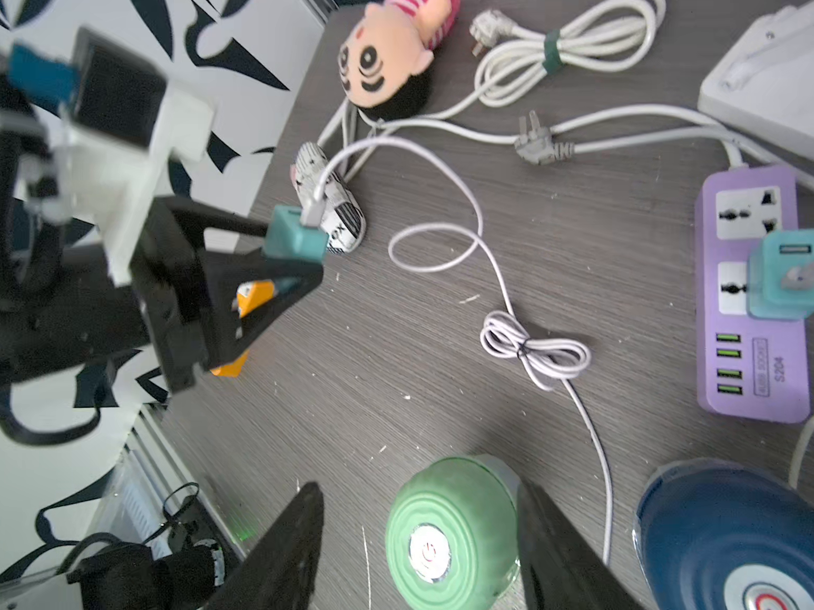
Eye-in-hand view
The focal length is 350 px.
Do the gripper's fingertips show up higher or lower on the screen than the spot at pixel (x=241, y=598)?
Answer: higher
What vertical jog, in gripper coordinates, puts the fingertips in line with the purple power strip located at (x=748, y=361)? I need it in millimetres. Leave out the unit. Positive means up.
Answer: -46
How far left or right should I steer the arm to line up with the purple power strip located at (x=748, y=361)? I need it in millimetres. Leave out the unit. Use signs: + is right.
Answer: 204
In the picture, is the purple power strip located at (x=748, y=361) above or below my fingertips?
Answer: above
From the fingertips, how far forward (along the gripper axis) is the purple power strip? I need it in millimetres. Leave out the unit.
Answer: 123
